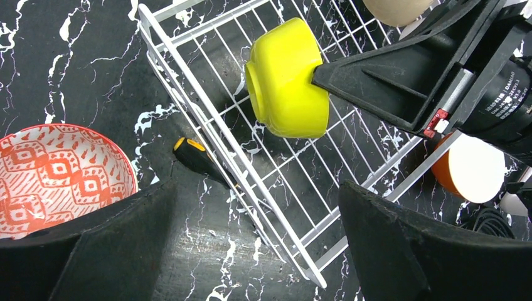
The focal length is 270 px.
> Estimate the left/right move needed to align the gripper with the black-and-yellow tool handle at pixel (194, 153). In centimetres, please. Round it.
left by 7 cm
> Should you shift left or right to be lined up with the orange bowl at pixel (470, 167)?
right
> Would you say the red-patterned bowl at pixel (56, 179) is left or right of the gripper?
left
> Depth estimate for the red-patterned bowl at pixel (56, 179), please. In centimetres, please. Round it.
25 cm
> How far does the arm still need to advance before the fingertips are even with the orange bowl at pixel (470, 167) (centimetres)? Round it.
17 cm
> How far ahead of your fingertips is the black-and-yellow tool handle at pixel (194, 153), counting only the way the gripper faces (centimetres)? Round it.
11 cm
